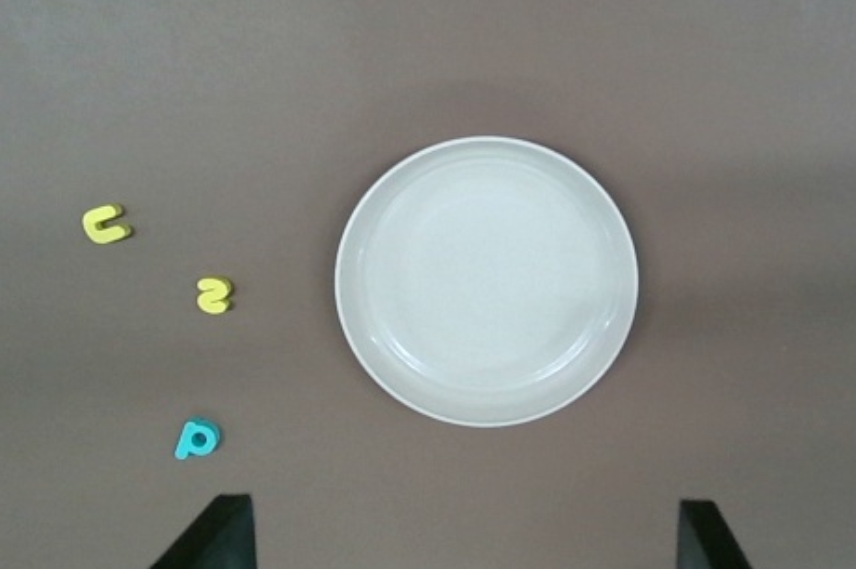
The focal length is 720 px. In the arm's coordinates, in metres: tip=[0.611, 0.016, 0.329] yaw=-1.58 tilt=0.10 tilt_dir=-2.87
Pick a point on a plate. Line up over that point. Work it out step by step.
Plate: pixel (488, 274)
Spot straight below the gripper: (484, 238)
Error right in the picture ≈ 0.002 m
Error up in the picture ≈ -0.025 m
Picture right, in the arm's axes = (cos(yaw), sin(yaw)) = (cos(-1.58), sin(-1.58)) = (-0.009, -1.000)
Picture up, in the arm's axes = (-sin(yaw), cos(yaw)) = (1.000, -0.009)
Move = error right × picture right + error up × picture up = 0.002 × (-0.009, -1.000) + (-0.025) × (1.000, -0.009) = (-0.025, -0.002) m
Goal = tip + move = (0.611, 0.016) + (-0.025, -0.002) = (0.586, 0.014) m
Distance to move = √((-0.025)² + (-0.002)²) = 0.025 m
Lined up before the move (within 0.02 m)? 0.025 ≥ 0.02, so no
